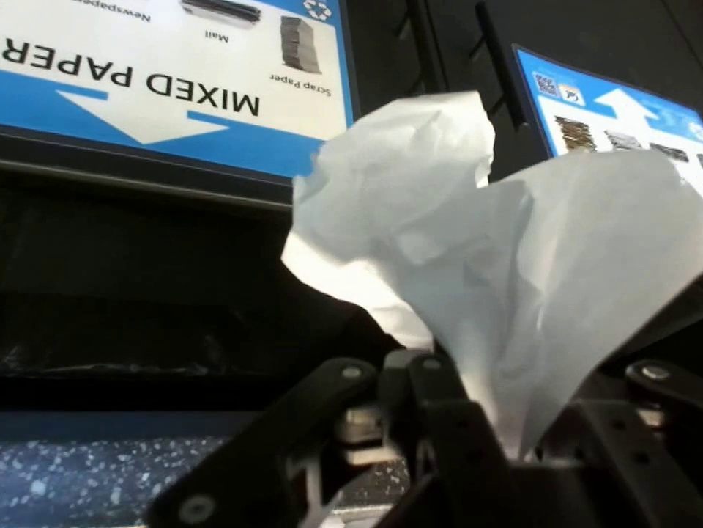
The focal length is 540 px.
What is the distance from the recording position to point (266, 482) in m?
0.089

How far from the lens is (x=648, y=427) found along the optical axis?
0.095 m

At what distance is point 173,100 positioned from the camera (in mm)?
346

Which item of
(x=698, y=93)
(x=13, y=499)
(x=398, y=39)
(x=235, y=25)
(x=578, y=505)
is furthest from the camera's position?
(x=698, y=93)

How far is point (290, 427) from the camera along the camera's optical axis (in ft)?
0.334

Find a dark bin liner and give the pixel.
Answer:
[83,329]

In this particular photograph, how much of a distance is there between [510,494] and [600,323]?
55 millimetres

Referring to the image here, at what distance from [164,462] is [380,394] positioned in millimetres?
148

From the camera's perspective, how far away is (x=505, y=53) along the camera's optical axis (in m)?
0.538

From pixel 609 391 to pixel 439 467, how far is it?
0.176ft

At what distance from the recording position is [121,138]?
1.040 feet

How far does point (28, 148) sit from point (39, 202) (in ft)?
0.212

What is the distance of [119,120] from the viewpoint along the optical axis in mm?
323

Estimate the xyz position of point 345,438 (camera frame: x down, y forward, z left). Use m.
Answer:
(0.037, 0.115, 0.001)

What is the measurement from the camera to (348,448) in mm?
116

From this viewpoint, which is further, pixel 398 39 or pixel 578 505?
pixel 398 39

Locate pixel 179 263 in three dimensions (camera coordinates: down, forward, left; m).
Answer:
(0.000, 0.375, 0.118)

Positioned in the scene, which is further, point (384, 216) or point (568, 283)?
point (384, 216)
